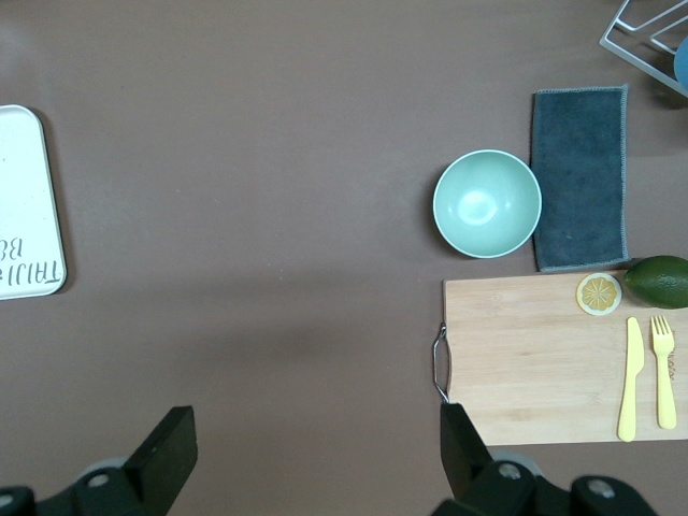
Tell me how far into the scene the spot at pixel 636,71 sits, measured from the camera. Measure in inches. approx. 21.5 in
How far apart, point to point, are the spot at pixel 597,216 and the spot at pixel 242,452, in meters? approx. 0.600 m
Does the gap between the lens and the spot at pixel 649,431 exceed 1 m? no
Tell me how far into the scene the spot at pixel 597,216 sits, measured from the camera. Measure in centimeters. approx. 55.9 cm
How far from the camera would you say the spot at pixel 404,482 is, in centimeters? approx. 60.0 cm
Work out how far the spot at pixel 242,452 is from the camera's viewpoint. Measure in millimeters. approx. 607 mm
